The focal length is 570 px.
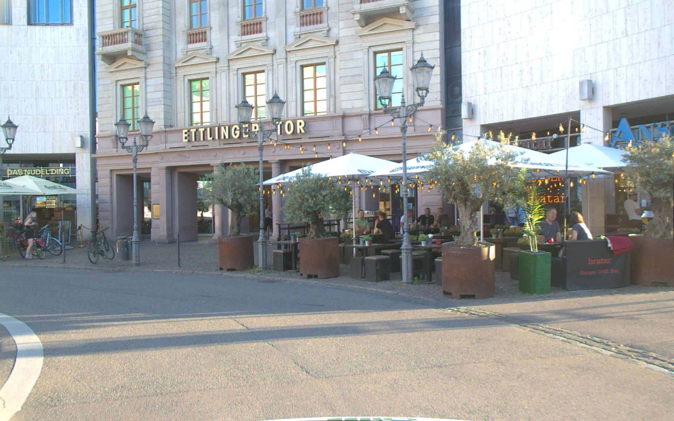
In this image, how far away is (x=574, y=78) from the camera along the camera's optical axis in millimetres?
17629

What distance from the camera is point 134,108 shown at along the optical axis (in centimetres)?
2677

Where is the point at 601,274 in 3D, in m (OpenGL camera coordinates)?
(4.86, -1.21, -10.62)

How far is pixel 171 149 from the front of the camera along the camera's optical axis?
25.3 meters

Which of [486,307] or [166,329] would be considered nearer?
[166,329]

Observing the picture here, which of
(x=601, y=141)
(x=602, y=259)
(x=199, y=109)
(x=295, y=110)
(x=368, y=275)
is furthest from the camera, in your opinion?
(x=199, y=109)

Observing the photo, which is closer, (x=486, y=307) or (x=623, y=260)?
(x=486, y=307)

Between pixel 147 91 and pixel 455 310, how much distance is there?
70.8 feet

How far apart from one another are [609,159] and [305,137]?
41.2 feet

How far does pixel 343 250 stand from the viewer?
16.4 m

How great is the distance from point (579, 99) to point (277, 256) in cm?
1059

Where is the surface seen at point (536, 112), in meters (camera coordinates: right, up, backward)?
(6.39, 2.98, -18.68)

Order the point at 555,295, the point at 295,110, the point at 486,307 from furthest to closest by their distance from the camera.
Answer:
the point at 295,110 → the point at 555,295 → the point at 486,307

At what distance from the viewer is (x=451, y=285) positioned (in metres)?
10.3

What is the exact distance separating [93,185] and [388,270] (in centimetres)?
2057

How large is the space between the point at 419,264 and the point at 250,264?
5.14 meters

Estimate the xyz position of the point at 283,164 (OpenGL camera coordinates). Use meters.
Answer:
(-2.48, 1.69, -23.71)

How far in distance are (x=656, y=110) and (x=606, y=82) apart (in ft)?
8.62

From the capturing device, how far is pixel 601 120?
55.6 ft

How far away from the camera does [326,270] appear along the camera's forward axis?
13.3m

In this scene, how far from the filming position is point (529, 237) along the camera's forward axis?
1134 centimetres

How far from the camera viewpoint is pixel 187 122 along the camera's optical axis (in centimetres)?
2606

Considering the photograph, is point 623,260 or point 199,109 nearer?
point 623,260
